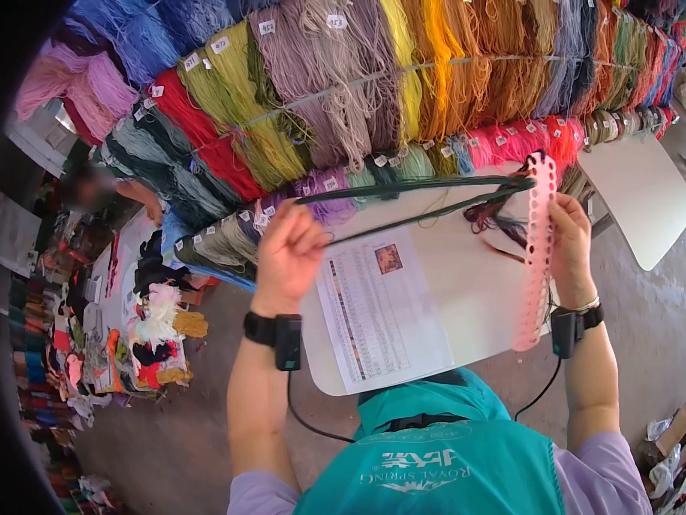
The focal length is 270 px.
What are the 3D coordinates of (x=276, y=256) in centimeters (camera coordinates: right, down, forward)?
(-8.1, -0.1, 31.5)

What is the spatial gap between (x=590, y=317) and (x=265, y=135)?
57.6cm

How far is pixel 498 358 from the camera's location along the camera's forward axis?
121.6 cm

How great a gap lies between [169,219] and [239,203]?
0.225 meters

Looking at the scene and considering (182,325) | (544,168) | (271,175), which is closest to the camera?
(544,168)

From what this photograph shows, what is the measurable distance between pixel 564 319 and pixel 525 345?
0.094 metres

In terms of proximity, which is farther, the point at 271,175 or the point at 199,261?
the point at 199,261

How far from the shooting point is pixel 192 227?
573 millimetres

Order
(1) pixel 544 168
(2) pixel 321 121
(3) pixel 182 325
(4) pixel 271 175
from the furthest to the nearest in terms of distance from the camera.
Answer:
(3) pixel 182 325
(4) pixel 271 175
(2) pixel 321 121
(1) pixel 544 168

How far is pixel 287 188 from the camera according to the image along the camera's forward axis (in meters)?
0.538

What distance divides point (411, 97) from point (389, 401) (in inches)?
21.50

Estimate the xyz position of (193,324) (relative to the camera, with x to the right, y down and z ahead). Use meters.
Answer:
(-0.782, 0.331, 1.172)

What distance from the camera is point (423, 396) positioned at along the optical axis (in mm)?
410

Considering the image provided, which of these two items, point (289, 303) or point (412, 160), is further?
point (412, 160)

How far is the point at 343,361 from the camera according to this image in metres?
0.483

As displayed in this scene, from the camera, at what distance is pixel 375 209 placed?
55.7 centimetres

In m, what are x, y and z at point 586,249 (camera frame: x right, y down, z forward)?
(0.325, -0.014, 0.243)

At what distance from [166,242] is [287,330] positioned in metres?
0.514

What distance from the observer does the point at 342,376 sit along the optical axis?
47.2 cm

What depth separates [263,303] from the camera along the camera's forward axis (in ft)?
1.045

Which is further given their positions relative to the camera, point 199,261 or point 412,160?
point 199,261

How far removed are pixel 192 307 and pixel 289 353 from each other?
6.639 ft

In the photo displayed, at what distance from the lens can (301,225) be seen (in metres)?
0.323
